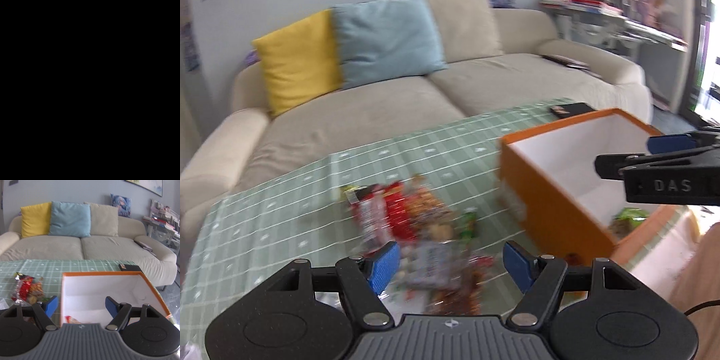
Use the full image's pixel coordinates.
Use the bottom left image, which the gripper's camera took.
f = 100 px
Question: Looking at this photo, what's the depth of the box at (101, 273)? Roughly is fine. Write numbers in words.
Answer: three hundred fifty millimetres

Question: Depth to pixel (35, 208), please. Roughly is fine. Write numbers in words.
Answer: nine hundred five millimetres

Question: The beige sofa at (80, 246) or the small white packet at (1, 304), which one's closer?
Answer: the small white packet

Question: At what distance from the camera does pixel (96, 278) appear? Roughly is fine. Write numbers in words.
Answer: three hundred fifty-seven millimetres

